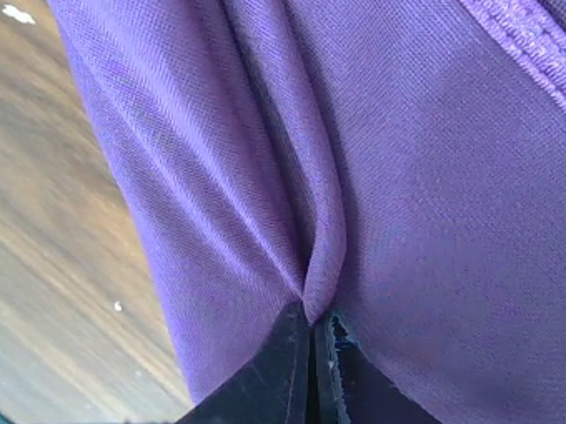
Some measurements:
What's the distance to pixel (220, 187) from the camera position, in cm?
12.3cm
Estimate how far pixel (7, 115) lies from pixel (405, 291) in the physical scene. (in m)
0.116m
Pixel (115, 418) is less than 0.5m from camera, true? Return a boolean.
True
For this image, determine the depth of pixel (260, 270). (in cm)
13.0cm
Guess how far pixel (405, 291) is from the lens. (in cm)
12.4cm
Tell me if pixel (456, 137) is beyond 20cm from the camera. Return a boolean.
False
